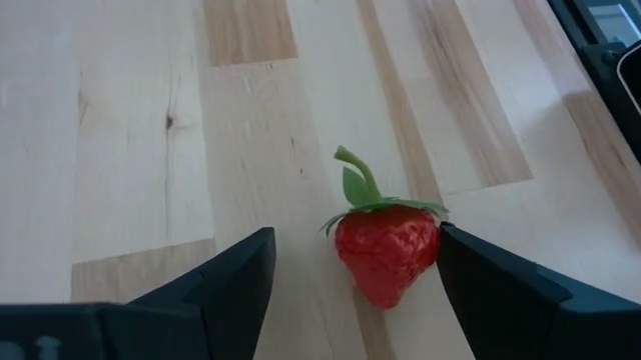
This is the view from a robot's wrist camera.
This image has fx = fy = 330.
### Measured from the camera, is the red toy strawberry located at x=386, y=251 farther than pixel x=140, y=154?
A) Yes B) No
B) No

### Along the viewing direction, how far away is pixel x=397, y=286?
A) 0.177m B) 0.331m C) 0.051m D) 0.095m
D) 0.095m

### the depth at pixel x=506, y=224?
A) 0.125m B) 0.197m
A) 0.125m

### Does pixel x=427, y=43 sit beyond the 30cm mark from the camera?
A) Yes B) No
B) No

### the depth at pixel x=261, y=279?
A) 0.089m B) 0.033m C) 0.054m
A) 0.089m

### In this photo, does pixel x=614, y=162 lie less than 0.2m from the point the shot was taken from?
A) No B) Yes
B) Yes

